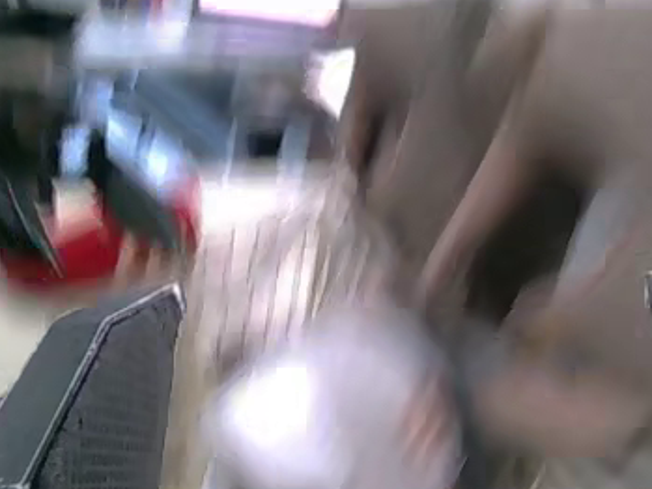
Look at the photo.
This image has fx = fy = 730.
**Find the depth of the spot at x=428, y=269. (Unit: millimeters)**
Approximately 221 millimeters.

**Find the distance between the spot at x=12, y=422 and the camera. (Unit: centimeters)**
Somewhere near 6.6 centimeters.

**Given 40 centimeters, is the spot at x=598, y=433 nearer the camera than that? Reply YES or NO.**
YES

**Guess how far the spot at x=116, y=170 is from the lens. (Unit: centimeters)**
About 35.6 centimeters.

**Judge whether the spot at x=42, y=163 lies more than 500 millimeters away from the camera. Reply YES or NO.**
NO

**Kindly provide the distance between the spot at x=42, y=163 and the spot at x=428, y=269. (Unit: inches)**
roughly 7.4 inches

